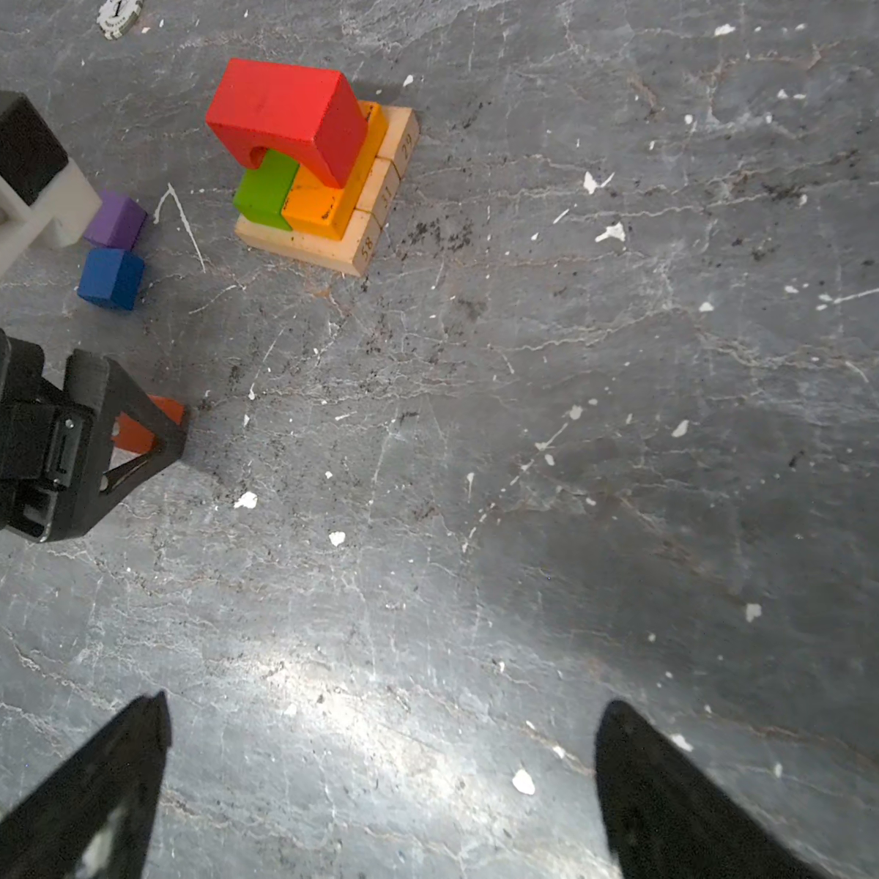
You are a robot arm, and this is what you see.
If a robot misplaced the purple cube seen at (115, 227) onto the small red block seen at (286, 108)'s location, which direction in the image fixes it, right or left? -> left
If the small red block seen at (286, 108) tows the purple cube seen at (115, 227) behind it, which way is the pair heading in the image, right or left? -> right
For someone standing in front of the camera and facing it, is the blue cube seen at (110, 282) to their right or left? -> right
